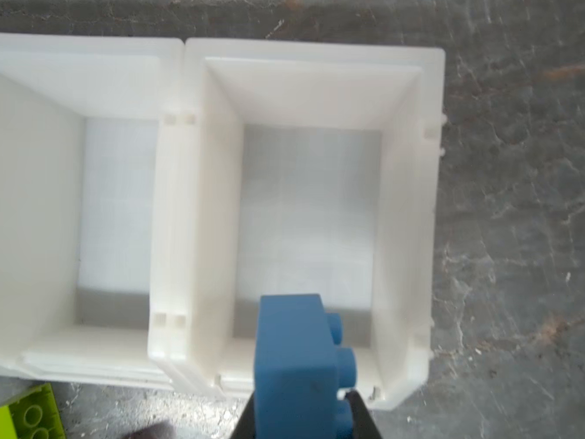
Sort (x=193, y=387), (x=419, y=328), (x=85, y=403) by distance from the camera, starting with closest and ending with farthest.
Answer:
(x=419, y=328) → (x=193, y=387) → (x=85, y=403)

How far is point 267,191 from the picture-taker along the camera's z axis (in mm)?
211

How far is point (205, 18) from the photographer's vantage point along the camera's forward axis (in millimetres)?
223

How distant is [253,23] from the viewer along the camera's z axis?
0.220 metres

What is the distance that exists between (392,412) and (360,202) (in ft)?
0.466

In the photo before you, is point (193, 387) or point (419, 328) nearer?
point (419, 328)

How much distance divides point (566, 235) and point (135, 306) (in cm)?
31.0

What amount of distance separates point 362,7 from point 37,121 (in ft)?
0.730

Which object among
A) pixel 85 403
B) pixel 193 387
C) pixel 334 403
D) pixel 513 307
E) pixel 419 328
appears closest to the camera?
pixel 334 403

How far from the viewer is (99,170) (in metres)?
0.225

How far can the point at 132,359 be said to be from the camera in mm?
176

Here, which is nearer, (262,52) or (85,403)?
(262,52)

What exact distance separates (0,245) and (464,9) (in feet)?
1.055

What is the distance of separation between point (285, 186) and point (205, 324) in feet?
0.330

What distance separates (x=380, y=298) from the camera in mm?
179

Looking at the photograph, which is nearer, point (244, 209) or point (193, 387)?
point (193, 387)

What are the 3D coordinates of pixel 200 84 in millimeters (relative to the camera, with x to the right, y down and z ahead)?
(-41, -56, 140)

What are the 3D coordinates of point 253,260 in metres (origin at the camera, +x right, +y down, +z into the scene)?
(-0.027, 0.028, 0.209)

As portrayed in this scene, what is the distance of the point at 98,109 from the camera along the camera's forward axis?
210 millimetres

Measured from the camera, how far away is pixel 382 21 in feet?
0.696

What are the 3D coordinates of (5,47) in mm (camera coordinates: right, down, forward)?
(-130, -72, 146)

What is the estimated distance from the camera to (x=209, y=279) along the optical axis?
152 millimetres

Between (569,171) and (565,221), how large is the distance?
3.3 cm
